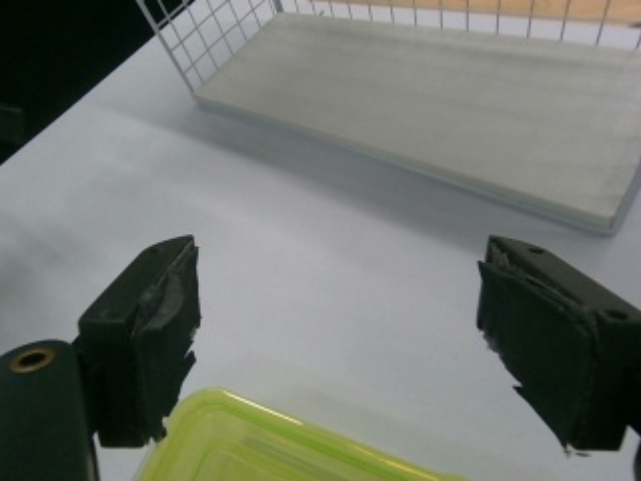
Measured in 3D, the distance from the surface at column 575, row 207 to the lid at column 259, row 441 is 8.9 inches.
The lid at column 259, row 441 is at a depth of 9.3 inches.
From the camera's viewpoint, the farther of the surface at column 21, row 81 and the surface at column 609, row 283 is the surface at column 21, row 81.
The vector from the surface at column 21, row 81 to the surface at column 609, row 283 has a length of 50.6 inches.
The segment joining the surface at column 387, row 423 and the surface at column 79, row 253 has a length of 11.9 inches.
